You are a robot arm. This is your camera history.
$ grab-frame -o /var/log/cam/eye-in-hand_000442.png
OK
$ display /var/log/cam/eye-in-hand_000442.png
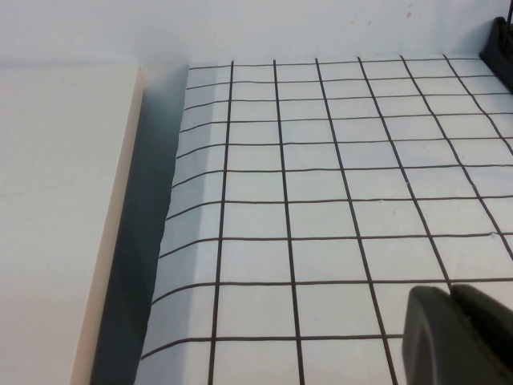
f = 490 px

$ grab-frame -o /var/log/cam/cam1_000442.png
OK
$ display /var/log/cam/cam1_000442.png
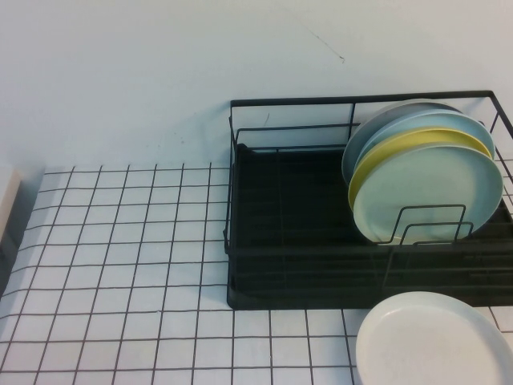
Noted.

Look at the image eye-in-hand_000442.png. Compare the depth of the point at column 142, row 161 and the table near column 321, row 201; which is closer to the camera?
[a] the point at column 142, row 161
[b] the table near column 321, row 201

b

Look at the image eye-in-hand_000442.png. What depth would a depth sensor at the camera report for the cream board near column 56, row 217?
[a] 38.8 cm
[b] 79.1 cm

a

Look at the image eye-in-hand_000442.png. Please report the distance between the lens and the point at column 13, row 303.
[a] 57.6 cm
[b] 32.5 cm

b

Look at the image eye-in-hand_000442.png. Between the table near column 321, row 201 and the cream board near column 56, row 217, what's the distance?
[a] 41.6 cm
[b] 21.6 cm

b

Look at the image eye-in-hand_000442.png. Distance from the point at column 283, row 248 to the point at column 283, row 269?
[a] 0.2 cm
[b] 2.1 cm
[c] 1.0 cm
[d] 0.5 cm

b

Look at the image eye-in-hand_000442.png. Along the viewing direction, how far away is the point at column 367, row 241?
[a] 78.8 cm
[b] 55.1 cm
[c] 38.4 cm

c

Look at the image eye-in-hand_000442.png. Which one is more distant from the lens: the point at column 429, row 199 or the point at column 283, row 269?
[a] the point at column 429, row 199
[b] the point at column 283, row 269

a

